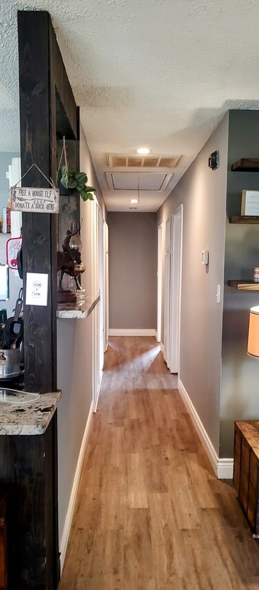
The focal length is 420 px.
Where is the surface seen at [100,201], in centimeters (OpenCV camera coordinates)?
(-34, -109, 505)

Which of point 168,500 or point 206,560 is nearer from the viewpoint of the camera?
point 206,560

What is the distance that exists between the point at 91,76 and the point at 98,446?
2450 mm

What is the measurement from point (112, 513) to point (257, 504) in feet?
2.64

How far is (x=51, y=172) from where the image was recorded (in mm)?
1613

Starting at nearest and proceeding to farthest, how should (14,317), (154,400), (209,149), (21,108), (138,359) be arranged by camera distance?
(21,108) → (14,317) → (209,149) → (154,400) → (138,359)

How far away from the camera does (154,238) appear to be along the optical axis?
7.50 metres

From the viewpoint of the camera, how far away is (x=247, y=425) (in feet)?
7.81

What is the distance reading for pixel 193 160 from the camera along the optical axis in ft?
12.2

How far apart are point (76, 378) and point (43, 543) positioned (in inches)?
42.7

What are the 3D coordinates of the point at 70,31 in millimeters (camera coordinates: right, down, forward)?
(-228, -1023, 1727)

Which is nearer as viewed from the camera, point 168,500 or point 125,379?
point 168,500

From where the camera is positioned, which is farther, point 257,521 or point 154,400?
point 154,400

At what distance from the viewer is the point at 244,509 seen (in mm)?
2210

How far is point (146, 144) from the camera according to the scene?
3.30 meters

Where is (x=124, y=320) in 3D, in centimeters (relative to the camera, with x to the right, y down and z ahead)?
(-8, 47, 763)

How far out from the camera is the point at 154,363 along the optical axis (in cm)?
566

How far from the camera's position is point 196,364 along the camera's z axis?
352cm

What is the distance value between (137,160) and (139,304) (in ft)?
13.3

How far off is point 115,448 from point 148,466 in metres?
0.38

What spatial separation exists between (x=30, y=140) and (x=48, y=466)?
47.6 inches

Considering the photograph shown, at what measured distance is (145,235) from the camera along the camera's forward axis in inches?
295

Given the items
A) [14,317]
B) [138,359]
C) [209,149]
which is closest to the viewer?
[14,317]
